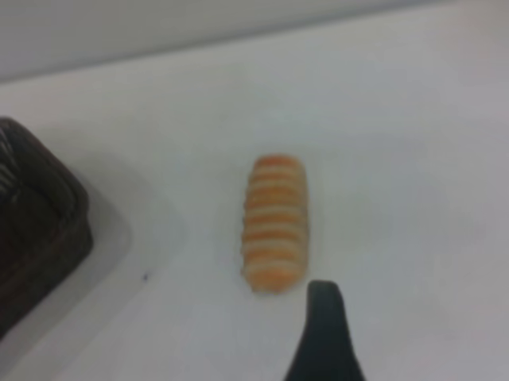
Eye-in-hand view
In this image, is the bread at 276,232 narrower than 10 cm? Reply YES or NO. YES
